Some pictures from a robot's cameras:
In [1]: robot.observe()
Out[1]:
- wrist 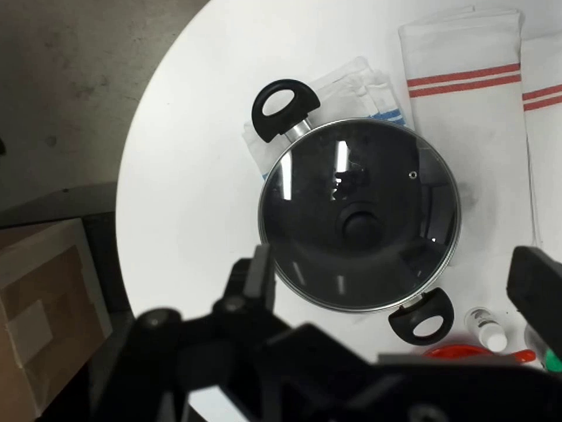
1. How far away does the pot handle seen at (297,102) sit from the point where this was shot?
approx. 511 mm
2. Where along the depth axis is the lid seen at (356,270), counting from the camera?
approx. 555 mm
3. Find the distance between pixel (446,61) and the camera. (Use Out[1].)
approx. 563 mm
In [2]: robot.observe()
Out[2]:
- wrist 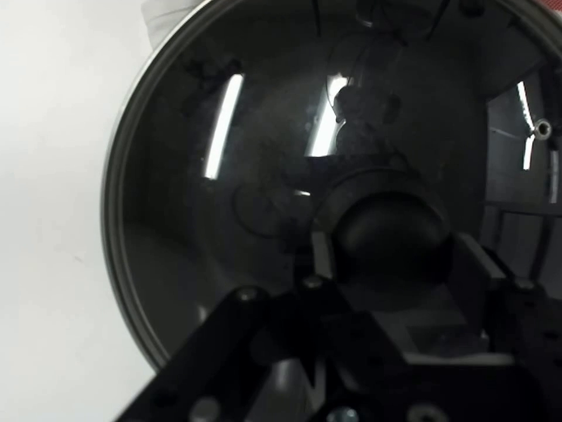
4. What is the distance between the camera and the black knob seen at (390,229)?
approx. 160 mm
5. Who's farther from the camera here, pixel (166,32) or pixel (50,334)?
pixel (50,334)
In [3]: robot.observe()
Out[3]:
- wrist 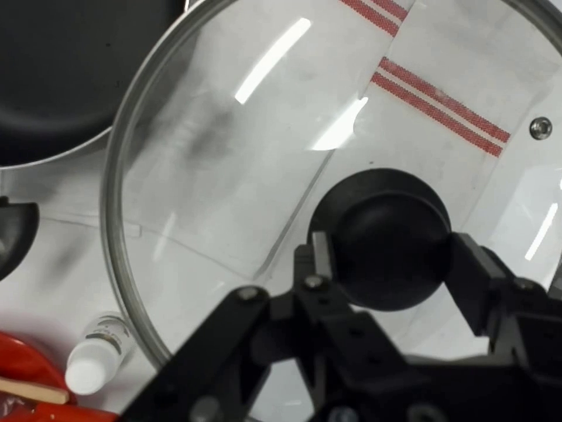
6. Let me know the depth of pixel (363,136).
approx. 377 mm
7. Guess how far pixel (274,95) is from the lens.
approx. 367 mm
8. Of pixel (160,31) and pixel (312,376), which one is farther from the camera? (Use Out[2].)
pixel (160,31)
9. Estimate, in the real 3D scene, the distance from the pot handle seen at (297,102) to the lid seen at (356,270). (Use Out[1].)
approx. 225 mm
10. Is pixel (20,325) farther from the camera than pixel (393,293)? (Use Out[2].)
yep
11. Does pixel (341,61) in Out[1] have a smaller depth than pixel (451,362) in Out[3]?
nope
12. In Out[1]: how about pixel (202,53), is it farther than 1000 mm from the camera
nope
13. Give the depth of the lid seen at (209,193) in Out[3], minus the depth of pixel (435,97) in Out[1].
-199 mm
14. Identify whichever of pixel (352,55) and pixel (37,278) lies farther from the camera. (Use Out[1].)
pixel (37,278)
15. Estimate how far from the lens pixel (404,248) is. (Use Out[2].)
approx. 160 mm
